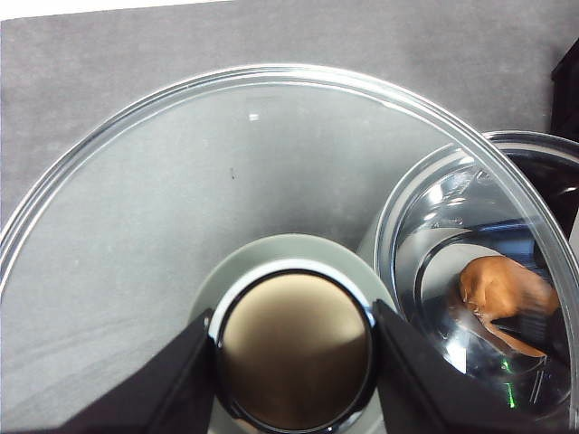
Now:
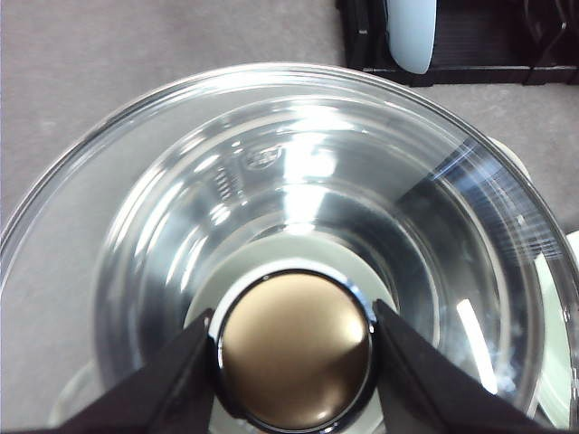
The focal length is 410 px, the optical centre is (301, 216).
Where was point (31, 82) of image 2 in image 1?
hidden
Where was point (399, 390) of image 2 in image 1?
on the gripper
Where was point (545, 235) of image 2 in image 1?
out of view
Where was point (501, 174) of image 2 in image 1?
out of view
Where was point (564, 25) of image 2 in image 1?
out of view
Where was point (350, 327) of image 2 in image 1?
moved
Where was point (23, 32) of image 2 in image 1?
[298, 35]
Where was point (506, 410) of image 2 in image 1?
on the gripper
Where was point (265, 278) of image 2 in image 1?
moved
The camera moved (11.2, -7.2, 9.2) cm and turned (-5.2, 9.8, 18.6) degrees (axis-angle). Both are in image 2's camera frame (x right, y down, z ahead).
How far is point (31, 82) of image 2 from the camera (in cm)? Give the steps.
Match in image 1: hidden, so can't triangulate
Estimated depth ~ 41.6 cm
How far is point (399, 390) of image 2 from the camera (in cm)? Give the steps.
Match in image 1: it moves with the camera, so can't triangulate
Estimated depth ~ 9.5 cm
